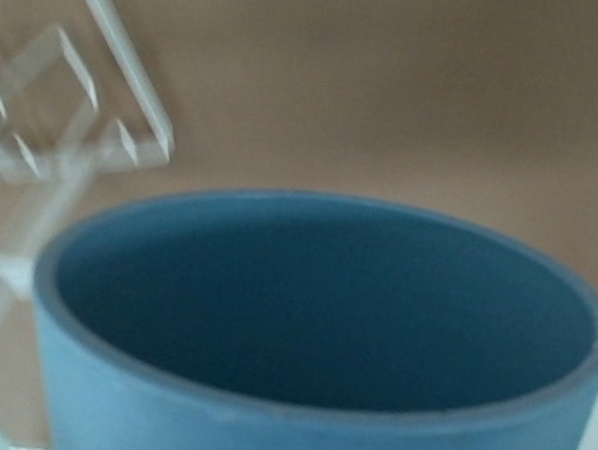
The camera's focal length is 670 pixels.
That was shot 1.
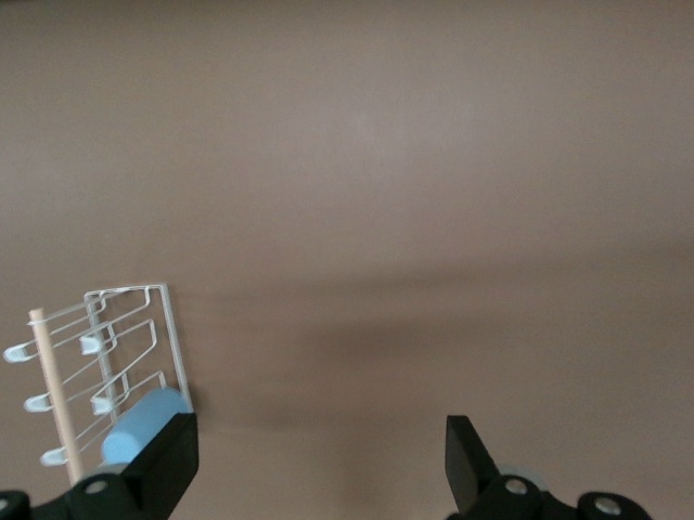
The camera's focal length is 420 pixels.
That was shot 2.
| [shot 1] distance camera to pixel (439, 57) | 38.3 centimeters |
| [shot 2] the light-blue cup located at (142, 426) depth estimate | 55.2 centimeters |
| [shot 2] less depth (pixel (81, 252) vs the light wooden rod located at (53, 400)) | The light wooden rod located at (53, 400) |
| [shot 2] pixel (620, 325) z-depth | 59.1 centimeters |
